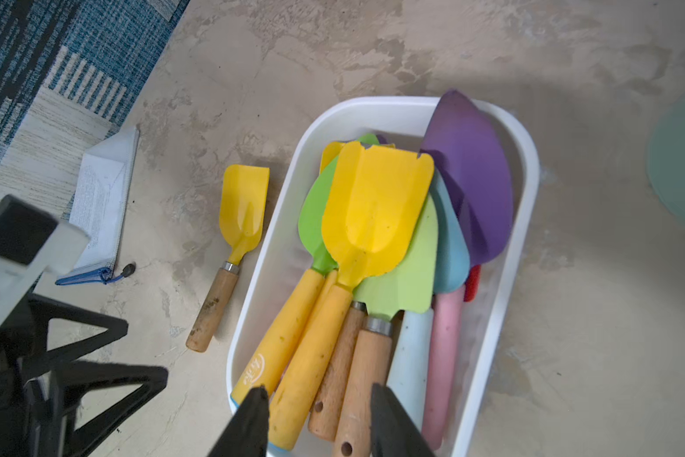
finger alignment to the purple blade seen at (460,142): 8.8 cm right; 5.5 cm up
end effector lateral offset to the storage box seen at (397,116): 5.7 cm right
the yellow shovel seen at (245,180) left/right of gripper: Left
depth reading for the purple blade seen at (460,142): 18.5 cm
